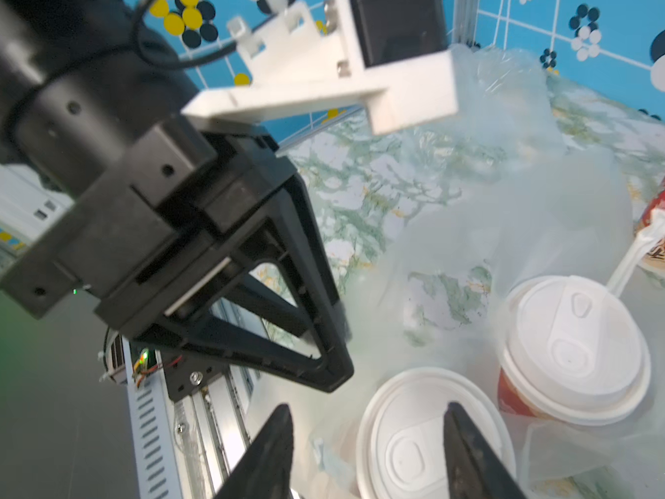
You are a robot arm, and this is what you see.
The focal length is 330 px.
What depth would a depth sensor at the camera report for the point at 514,401?
=> Close to 23.1 centimeters.
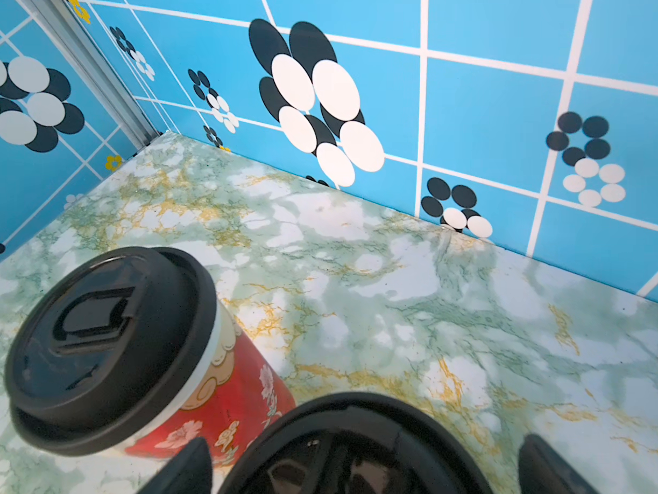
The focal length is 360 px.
What depth would a depth sensor at the camera report for the point at 389,116?
=> Close to 31.5 centimeters.
